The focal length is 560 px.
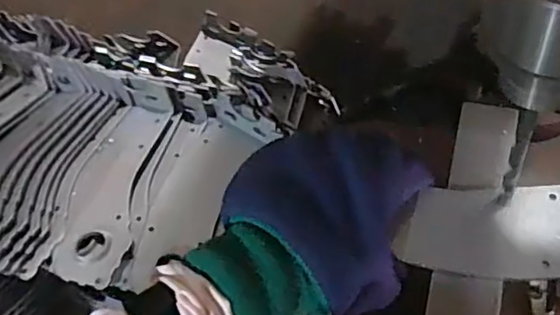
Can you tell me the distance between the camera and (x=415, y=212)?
0.337m

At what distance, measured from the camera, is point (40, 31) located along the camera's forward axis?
59.5 cm

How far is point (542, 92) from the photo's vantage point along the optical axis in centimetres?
24.3

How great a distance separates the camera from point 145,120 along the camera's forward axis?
1.710 ft

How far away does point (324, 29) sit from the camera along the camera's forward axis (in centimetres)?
75.0

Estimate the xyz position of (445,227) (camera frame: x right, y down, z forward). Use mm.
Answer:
(102, 42, 330)

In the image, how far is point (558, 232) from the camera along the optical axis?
313mm

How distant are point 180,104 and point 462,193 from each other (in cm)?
28.2

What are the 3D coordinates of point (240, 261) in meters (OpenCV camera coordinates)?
(-0.018, 0.054, 0.301)

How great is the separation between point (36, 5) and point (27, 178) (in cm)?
54.5

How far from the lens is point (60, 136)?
487 millimetres

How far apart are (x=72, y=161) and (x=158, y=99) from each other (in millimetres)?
90

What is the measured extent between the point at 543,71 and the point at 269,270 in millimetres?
166

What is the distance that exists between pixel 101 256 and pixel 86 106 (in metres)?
0.140

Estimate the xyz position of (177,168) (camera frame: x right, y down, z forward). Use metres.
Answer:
(-0.083, 0.009, 0.503)

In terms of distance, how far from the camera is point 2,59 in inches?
19.48

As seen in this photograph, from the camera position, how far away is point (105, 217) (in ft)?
1.528
